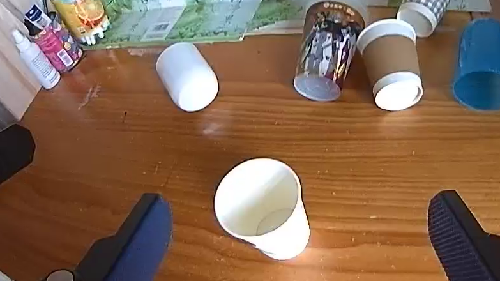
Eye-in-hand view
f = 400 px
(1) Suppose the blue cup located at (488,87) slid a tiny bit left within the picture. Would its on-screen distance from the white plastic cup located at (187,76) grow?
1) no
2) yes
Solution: 1
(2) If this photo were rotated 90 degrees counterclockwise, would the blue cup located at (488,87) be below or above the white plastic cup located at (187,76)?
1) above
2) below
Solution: 1
